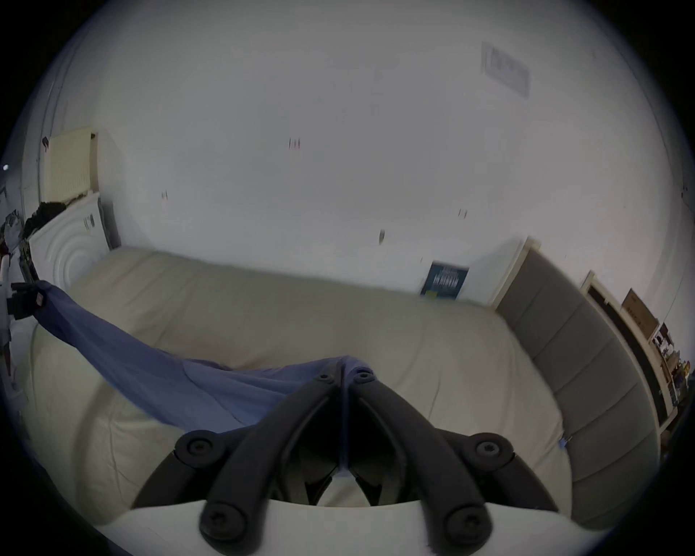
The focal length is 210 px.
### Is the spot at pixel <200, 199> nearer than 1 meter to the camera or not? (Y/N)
Y

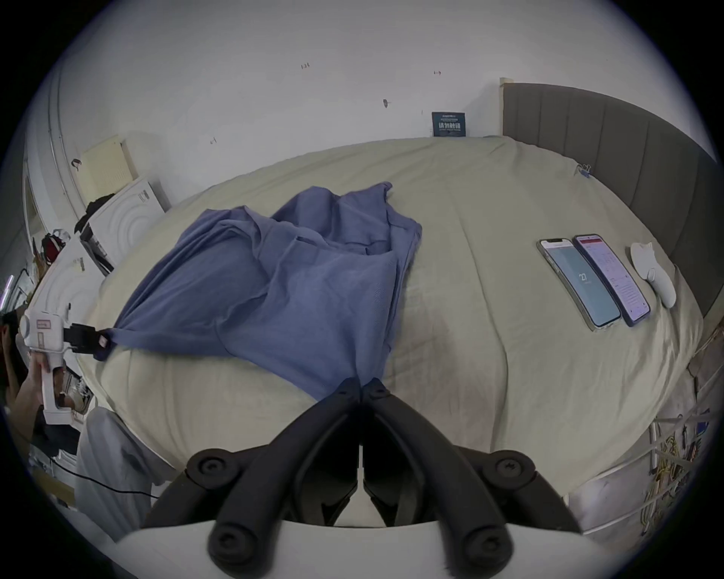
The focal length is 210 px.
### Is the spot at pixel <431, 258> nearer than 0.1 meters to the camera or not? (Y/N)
N

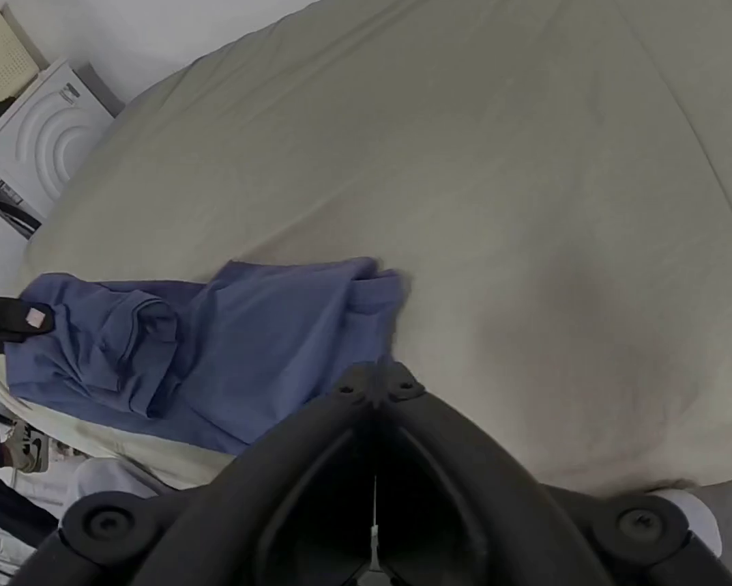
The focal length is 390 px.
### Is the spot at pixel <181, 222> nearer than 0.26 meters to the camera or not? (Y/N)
N

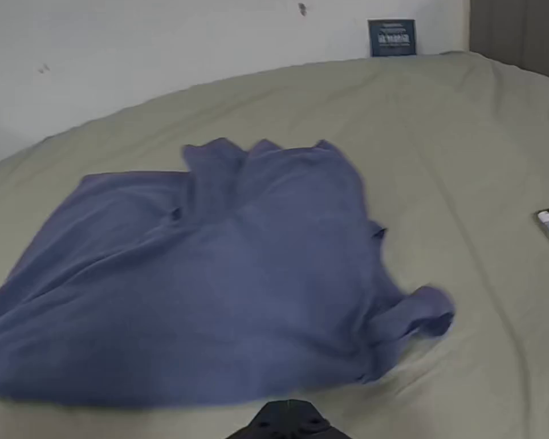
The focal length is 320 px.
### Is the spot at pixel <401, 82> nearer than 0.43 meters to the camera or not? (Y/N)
N

